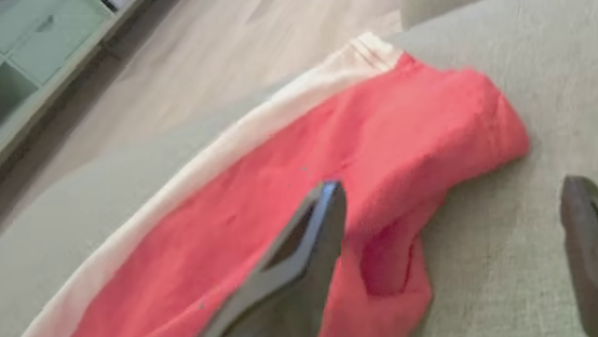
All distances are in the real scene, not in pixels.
Straight-line distance, pixel [100, 90] to pixel [293, 138]? Answer in a sentence.
Answer:
The distance of pixel [100, 90] from pixel [293, 138] is about 229.1 cm.
How long would a straight line from pixel [149, 0] to pixel [256, 234] be? Answer in a sentence.
Answer:
The distance separating pixel [149, 0] and pixel [256, 234] is roughly 304.2 cm.
What's the length of the vector from pixel [9, 312] to pixel [430, 135]? Answer in a sentence.
Answer:
The Euclidean distance from pixel [9, 312] to pixel [430, 135] measures 36.3 cm.
Which lies at the greater depth: pixel [82, 78] or pixel [430, 135]? Answer in a sentence.
Answer:
Depth comparison of pixel [82, 78] and pixel [430, 135]: the farther is pixel [82, 78].
What's the range from the camera to pixel [293, 138]? Answer in a sentence.
Answer:
The distance from the camera to pixel [293, 138] comes out to 26.7 cm.
How far away does pixel [100, 90] sit from the point where this was shot? Answer in a sentence.
Answer:
Pixel [100, 90] appears at a camera distance of 240.5 cm.
What's the z-distance of pixel [9, 312] from the camera? Answer in a sentence.
Answer:
Relative to the camera, pixel [9, 312] sits at a depth of 43.6 cm.
